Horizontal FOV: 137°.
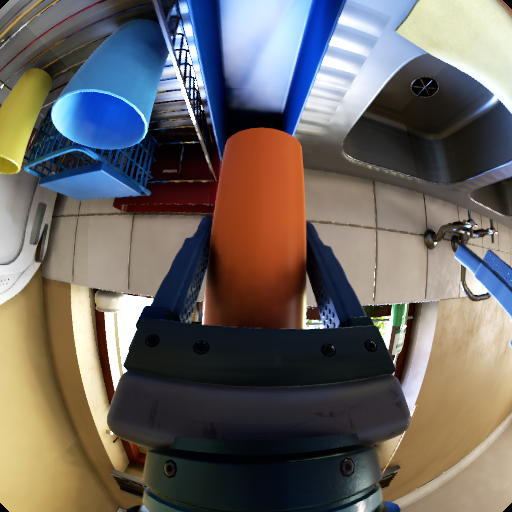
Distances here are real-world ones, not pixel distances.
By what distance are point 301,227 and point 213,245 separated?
0.052 meters

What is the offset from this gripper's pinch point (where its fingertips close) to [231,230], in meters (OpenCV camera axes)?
(-0.015, 0.008, -0.053)

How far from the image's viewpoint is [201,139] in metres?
0.231

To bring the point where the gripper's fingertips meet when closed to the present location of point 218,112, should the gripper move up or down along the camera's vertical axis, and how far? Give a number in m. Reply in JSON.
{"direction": "up", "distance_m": 0.161}

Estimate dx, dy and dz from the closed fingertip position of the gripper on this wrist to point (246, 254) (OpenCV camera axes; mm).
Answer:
(-6, 21, -58)

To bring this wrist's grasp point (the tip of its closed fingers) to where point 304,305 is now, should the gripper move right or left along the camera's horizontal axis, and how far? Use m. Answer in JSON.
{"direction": "right", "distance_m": 0.028}

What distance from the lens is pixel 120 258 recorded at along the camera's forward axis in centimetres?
46.5

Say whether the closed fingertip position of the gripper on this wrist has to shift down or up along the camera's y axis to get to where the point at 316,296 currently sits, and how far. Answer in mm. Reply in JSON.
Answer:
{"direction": "down", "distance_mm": 44}

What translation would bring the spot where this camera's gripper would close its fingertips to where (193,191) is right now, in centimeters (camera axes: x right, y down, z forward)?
(-12.4, -10.5, 23.0)

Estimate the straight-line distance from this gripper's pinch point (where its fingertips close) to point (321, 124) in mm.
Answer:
272

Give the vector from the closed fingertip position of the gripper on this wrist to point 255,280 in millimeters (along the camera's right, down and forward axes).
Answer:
(-2, 34, -60)

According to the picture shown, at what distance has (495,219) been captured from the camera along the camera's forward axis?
1.701 feet

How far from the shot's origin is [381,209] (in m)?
0.502

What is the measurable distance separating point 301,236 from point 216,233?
0.049 metres

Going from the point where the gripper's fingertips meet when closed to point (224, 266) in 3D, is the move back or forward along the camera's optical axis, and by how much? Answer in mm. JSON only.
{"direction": "back", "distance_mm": 54}

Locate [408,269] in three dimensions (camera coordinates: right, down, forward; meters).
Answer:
(0.431, 0.038, 0.500)

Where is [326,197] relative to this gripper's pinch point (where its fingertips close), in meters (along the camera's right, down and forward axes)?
(0.172, -0.122, 0.328)

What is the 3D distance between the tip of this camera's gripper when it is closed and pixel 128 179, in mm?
235

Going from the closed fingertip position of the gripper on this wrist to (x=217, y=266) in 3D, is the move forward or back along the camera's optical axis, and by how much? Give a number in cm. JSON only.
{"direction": "back", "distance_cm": 5.0}

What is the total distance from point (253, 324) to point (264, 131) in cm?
11.1
